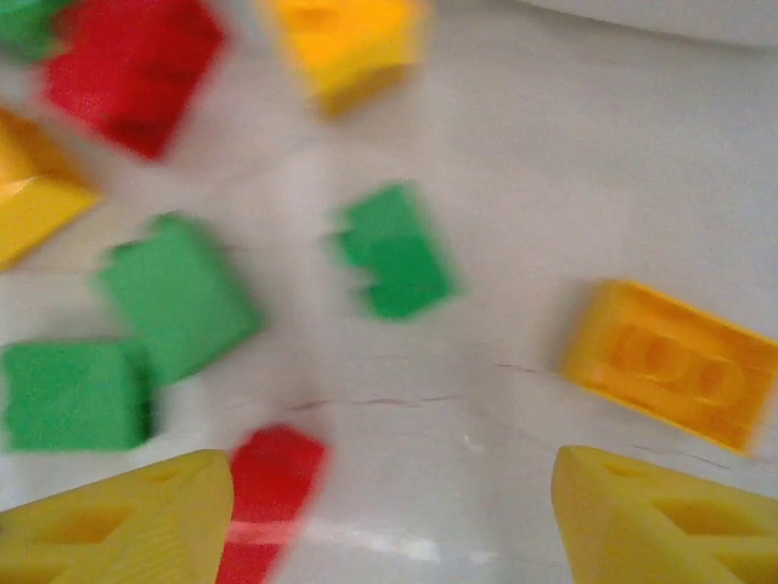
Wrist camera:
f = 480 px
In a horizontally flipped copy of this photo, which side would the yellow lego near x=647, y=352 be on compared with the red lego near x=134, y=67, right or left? left
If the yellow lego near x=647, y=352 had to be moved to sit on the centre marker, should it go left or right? left
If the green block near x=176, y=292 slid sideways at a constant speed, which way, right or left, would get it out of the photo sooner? left
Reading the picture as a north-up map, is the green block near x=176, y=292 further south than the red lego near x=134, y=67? yes
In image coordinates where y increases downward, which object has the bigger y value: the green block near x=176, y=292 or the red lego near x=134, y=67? the green block
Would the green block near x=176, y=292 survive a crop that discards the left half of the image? no
